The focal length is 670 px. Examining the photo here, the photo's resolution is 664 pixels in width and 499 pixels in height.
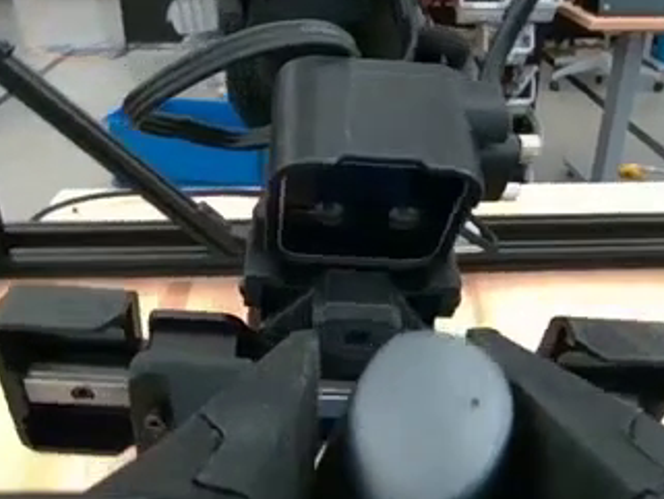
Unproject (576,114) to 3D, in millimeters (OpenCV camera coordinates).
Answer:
(1238, -683, 3391)

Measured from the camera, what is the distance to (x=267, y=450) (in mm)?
66

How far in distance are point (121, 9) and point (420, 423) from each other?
5.313 meters

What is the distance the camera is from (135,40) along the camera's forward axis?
14.727 feet

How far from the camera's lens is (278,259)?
18.2 centimetres

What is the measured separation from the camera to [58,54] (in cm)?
427.1

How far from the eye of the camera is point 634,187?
714 millimetres

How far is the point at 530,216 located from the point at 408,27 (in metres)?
0.460

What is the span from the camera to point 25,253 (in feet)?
1.935

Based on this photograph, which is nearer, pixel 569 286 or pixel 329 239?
pixel 329 239

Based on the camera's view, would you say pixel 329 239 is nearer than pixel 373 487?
No

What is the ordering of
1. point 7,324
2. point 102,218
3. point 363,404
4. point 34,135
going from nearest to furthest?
1. point 363,404
2. point 7,324
3. point 102,218
4. point 34,135

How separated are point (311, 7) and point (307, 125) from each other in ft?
0.197

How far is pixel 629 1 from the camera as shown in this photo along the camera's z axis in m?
1.946

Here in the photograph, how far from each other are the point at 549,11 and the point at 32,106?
1.807 metres

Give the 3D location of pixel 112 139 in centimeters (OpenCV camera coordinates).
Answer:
(-17.4, -8.7, 52.8)

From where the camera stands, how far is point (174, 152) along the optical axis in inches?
83.78

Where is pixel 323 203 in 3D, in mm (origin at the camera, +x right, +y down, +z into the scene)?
(-2, -11, 162)

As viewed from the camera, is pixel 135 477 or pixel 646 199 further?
pixel 646 199

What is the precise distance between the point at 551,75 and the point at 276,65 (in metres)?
3.755

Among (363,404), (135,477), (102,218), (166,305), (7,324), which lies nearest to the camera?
(135,477)

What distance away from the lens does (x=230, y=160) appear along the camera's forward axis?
2.126 metres

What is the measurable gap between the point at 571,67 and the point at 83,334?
387.1cm
